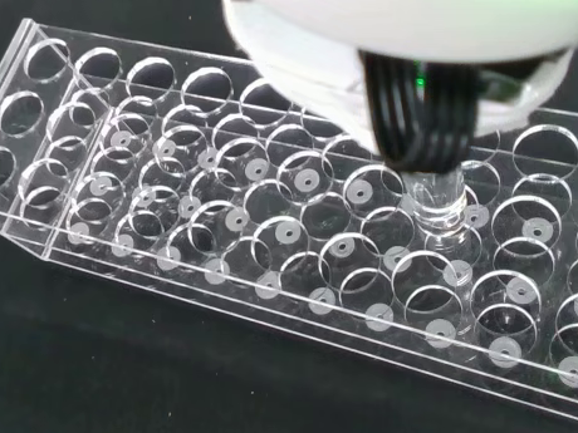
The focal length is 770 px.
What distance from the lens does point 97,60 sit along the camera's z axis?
12.28 inches

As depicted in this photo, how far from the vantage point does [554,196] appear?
27.6 cm

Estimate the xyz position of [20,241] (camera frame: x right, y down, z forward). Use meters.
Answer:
(-0.112, 0.011, 0.320)

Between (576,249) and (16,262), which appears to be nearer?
(576,249)

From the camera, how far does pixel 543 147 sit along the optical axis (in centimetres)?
28.3

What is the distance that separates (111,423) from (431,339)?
127mm

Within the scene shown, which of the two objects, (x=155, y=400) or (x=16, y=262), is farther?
(x=16, y=262)

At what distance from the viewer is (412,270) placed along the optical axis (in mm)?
280

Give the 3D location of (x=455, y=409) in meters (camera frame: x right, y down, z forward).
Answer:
(0.058, 0.068, 0.270)

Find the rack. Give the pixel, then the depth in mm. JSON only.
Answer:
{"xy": [248, 232], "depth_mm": 300}

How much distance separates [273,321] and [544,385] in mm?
99

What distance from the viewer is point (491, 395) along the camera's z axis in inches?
10.57

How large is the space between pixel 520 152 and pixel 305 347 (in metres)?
0.11

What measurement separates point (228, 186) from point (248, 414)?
0.292ft

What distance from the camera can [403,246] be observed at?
28.3 cm

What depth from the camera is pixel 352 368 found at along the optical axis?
0.928ft

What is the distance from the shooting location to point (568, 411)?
261 millimetres

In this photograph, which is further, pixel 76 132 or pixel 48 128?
pixel 76 132

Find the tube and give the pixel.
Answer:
(437, 202)
